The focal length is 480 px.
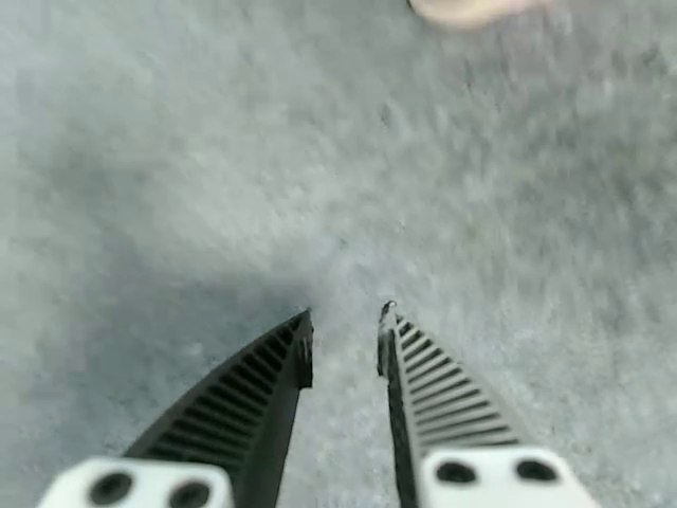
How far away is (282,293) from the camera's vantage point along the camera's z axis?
0.169 m

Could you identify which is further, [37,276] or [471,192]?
[37,276]

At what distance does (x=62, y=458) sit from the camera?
0.193 metres

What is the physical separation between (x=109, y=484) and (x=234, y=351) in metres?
0.101

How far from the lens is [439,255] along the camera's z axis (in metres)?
0.155

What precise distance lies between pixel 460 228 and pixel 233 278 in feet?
0.270

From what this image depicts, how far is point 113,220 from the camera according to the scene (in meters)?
0.187

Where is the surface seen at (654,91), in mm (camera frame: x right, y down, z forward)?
(91, -47, 138)

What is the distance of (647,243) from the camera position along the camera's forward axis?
0.138 m

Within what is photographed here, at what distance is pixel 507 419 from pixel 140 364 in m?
0.145

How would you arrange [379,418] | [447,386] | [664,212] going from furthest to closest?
[379,418], [664,212], [447,386]

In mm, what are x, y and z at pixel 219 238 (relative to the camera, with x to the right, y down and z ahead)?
(-44, -5, 175)

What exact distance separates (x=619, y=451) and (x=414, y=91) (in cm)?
12.6

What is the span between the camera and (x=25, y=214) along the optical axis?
197mm

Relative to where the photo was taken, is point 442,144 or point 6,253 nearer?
point 442,144

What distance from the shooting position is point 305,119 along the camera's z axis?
16.7 cm

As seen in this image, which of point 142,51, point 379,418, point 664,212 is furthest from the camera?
point 142,51

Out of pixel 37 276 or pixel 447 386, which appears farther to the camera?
pixel 37 276

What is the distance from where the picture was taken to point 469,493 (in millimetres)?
70

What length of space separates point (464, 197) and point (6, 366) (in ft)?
0.647

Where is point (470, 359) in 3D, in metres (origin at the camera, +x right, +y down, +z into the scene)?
(0.042, 0.034, 0.153)

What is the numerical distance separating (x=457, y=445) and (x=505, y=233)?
8.5 centimetres

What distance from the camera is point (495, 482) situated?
2.81 inches
